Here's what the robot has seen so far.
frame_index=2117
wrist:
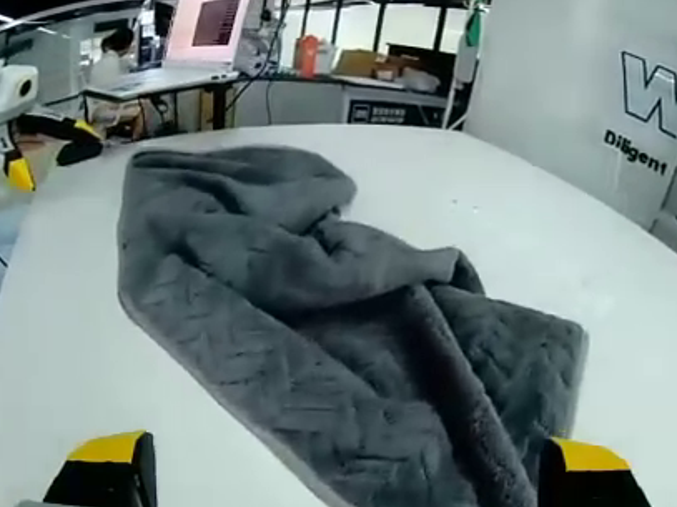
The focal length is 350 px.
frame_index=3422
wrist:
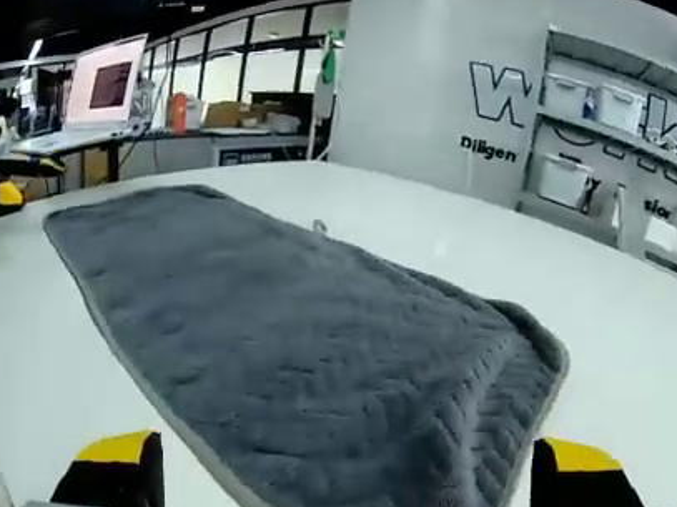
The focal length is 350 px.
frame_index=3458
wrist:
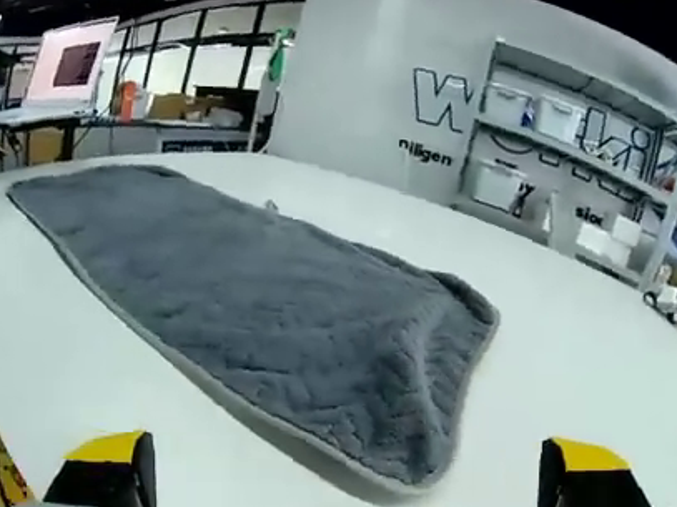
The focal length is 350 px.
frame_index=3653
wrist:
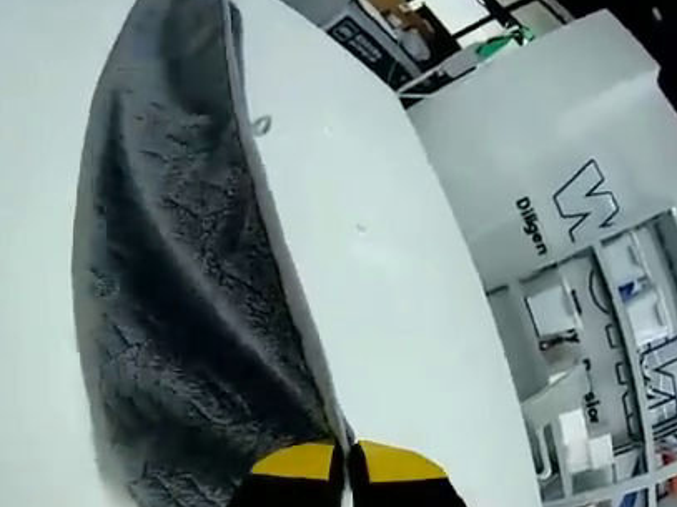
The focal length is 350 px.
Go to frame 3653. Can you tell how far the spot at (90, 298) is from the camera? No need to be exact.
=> 7 in
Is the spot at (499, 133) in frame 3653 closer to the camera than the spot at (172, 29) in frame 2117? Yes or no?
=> no
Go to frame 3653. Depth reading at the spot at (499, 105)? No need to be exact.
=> 94 in
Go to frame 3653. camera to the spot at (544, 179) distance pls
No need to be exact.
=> 86 in
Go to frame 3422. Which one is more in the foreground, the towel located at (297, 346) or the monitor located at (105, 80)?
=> the towel
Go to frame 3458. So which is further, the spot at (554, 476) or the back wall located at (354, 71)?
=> the back wall located at (354, 71)
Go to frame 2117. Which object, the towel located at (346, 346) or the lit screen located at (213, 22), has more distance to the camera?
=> the lit screen
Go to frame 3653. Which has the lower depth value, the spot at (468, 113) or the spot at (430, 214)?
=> the spot at (430, 214)
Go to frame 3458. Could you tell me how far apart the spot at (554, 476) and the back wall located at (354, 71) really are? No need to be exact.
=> 120 in
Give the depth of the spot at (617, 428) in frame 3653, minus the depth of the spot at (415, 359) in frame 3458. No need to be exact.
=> 55 in
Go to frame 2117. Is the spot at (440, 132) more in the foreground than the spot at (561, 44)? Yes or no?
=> yes
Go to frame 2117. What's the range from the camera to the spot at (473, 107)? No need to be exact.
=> 106 in
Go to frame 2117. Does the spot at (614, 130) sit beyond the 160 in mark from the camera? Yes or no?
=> no
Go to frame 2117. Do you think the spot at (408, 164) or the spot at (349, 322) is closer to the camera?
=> the spot at (349, 322)
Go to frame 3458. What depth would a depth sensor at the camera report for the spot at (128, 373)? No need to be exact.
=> 7 in
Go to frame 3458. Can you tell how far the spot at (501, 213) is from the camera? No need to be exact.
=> 81 in
